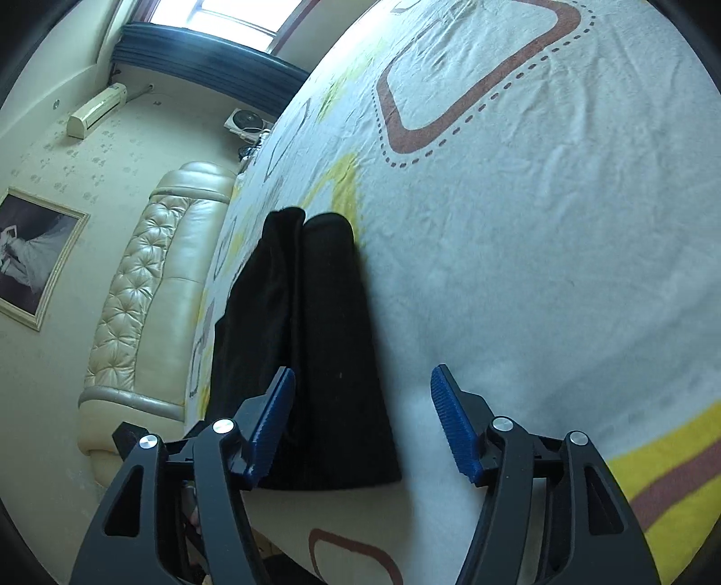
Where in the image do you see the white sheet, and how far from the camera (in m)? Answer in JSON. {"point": [541, 225], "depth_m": 0.089}
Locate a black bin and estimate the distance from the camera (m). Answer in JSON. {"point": null, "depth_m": null}
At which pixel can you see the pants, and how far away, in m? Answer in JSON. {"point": [324, 337], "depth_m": 0.133}
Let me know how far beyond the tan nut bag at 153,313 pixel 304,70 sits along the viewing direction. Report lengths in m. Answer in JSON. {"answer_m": null}
